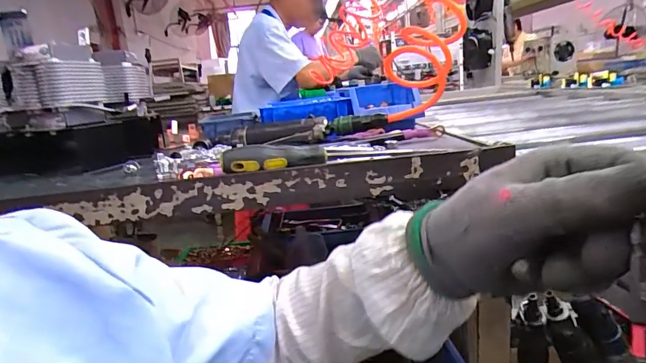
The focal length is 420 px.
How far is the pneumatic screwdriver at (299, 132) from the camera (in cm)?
60.4
